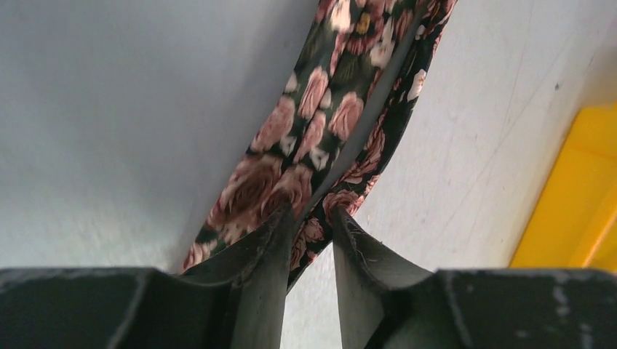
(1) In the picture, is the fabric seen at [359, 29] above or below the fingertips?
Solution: above
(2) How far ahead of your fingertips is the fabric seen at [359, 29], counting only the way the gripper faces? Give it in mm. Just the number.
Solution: 48
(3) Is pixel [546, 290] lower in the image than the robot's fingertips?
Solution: yes
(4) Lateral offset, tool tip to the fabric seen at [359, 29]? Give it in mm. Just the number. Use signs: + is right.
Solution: 23
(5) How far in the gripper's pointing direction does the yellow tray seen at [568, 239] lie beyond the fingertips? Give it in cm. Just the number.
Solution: 6.4
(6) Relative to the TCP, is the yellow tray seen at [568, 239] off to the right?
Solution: yes
